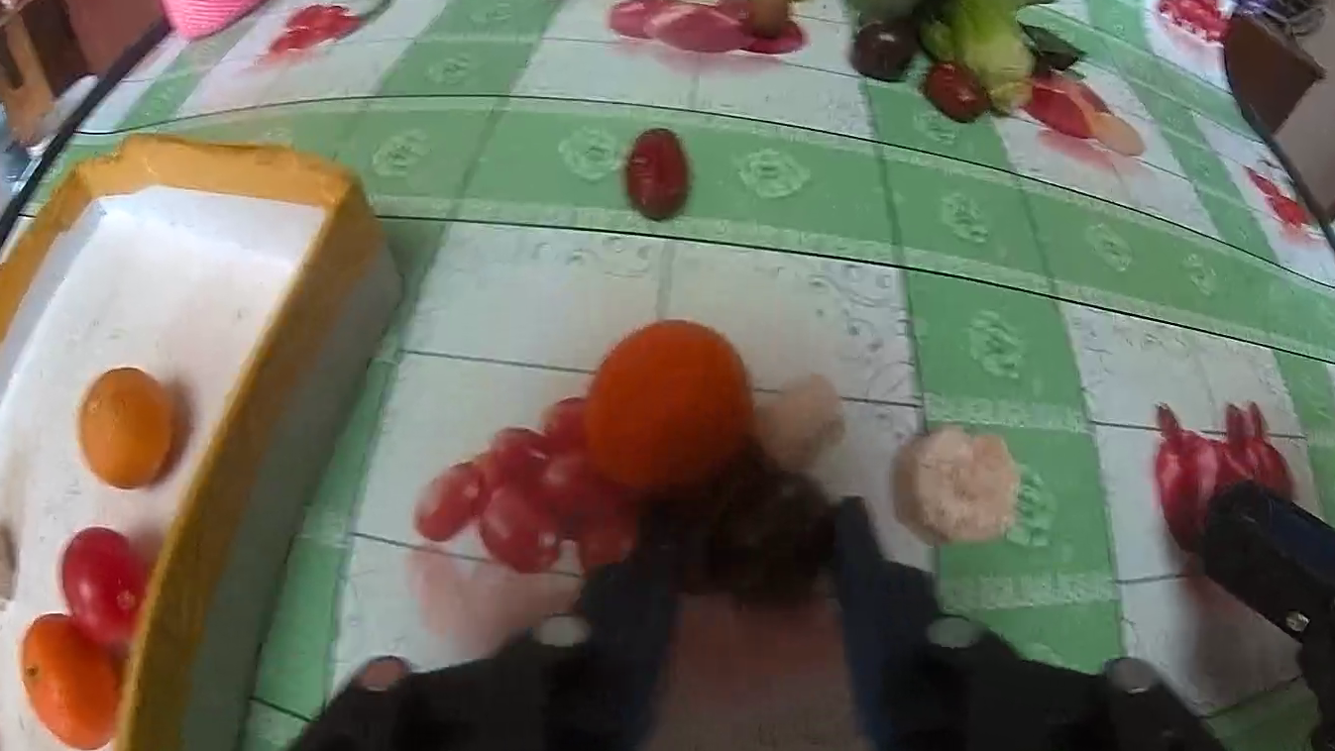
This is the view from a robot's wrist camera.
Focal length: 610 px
**Question:** First claim: the red date at (655, 172) is nearer the camera than the dark plum at (774, 519). Second claim: the dark plum at (774, 519) is nearer the camera than the red date at (655, 172). Which is true, the second claim or the first claim?
**Answer:** the second claim

**Question:** To make 'the orange at (665, 405) is ___ the camera than the bok choy at (972, 4)' false, which would you put in the blank, closer to or farther from?
**Answer:** farther from

**Question:** If a grayscale depth render shows close things white and distant things black, which would be blacker, the red date at (655, 172) or the dark plum at (774, 519)?
**Answer:** the red date

**Question:** In image coordinates where y increases downward, which object has the smaller y value: the bok choy at (972, 4) or the orange at (665, 405)?
**Answer:** the bok choy

